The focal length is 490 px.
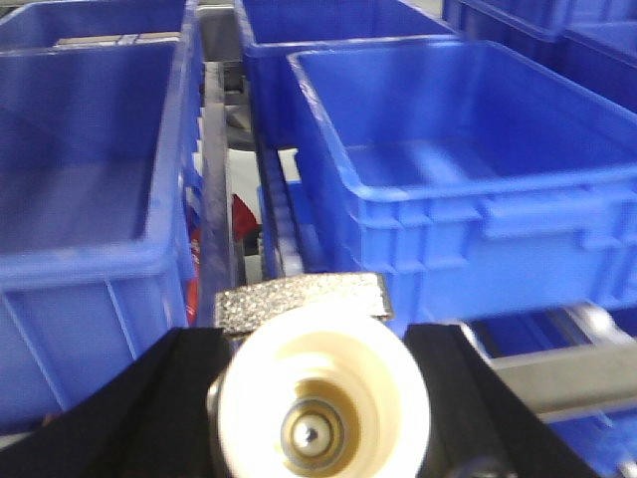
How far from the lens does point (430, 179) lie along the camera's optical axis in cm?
70.7

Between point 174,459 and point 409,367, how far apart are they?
0.043m

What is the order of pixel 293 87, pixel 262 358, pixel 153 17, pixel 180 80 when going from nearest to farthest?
1. pixel 262 358
2. pixel 180 80
3. pixel 293 87
4. pixel 153 17

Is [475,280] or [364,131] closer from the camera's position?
[475,280]

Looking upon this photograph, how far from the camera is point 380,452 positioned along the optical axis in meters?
0.085

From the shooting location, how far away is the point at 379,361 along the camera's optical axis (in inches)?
3.70

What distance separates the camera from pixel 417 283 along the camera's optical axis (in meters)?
0.435

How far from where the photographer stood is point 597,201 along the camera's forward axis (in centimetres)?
42.3

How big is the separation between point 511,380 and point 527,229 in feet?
0.611

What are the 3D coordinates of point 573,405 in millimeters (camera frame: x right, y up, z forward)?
(272, -191, 502)

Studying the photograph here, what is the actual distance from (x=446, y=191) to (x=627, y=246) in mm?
191

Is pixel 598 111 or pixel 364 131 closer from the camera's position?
pixel 598 111

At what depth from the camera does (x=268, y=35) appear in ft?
3.454

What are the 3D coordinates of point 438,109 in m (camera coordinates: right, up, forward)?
(0.207, 0.170, 0.771)

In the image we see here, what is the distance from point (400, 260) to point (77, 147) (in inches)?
20.82

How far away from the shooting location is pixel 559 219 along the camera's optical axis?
0.407m

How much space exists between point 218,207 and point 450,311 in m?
0.277

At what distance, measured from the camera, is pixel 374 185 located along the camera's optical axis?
2.317 ft

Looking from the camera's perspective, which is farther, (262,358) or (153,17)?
(153,17)

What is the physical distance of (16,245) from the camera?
0.572 meters

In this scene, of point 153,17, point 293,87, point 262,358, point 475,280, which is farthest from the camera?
point 153,17

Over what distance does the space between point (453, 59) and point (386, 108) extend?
117mm

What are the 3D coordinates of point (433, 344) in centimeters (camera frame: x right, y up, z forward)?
(2.6, -2.6, 10.0)
